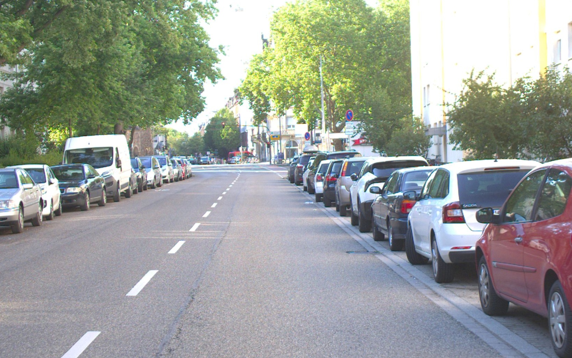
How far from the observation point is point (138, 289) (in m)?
14.7

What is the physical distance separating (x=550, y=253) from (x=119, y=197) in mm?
33597

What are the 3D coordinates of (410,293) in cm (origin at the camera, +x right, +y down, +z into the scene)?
(146, 134, 1404)

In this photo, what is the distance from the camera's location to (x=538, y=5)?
54797 mm

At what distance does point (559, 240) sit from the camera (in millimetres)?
9265

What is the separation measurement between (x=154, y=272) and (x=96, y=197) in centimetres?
1934

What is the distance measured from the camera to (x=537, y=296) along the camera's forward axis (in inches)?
389

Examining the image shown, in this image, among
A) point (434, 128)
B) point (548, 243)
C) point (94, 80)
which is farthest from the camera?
point (434, 128)

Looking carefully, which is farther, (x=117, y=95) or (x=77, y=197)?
(x=117, y=95)

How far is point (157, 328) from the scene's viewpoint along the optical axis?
1124cm

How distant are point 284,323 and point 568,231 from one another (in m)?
3.40

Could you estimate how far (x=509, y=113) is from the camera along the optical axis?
45.0 metres

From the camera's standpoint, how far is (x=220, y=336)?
422 inches

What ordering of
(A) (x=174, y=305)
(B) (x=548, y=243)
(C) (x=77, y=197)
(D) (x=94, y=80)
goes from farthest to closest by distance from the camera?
(D) (x=94, y=80), (C) (x=77, y=197), (A) (x=174, y=305), (B) (x=548, y=243)

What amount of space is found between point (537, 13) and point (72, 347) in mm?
47362

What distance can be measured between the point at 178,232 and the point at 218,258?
671 centimetres

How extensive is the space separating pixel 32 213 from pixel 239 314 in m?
14.4

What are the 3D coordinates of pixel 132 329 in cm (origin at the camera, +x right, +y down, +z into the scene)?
(-144, 140, 1121)

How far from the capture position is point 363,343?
1026cm

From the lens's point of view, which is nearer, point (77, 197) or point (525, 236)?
point (525, 236)

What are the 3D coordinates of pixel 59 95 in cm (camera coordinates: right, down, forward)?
(-1209, -440, 6344)

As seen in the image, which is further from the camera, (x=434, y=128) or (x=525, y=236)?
(x=434, y=128)

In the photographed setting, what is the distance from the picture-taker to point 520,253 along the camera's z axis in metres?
10.4
